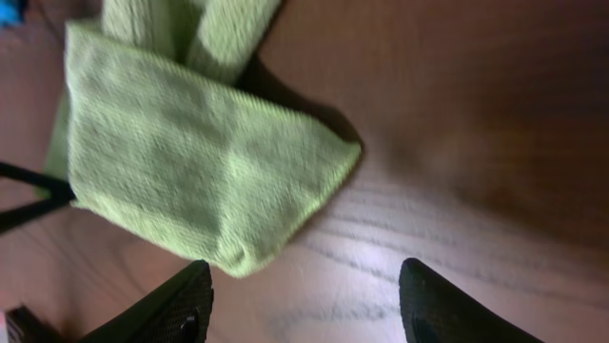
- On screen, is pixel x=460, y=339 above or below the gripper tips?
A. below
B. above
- A
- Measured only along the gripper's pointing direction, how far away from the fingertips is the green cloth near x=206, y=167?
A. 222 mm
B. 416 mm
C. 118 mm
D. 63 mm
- D
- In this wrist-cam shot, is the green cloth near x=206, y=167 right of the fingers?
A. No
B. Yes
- A
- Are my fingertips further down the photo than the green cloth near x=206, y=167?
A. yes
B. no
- A
